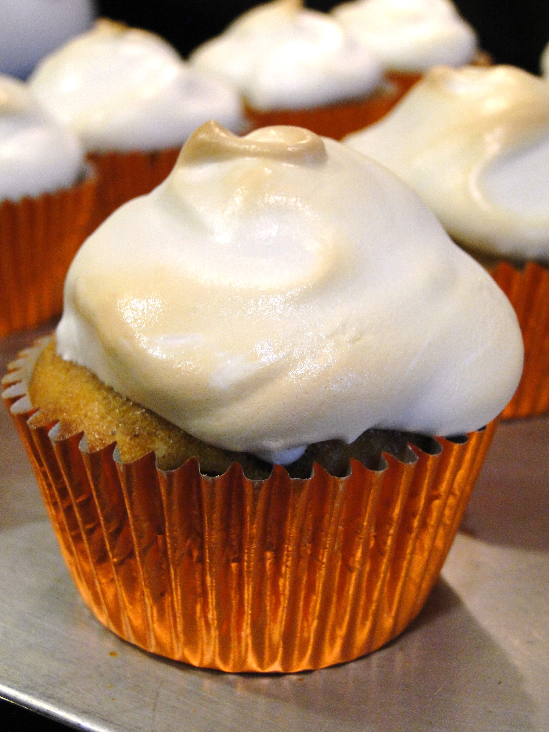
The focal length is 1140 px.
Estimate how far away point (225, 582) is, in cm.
24.2
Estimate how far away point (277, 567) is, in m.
0.240
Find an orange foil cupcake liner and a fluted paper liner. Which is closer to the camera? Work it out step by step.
Orange foil cupcake liner: at (414, 77), depth ~ 47.5 cm
Fluted paper liner: at (128, 176), depth ~ 37.6 cm
Depths: 37.6 < 47.5
Closer: fluted paper liner
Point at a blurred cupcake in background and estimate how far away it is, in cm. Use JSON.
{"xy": [130, 105], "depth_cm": 37.3}
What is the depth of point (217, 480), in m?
0.229
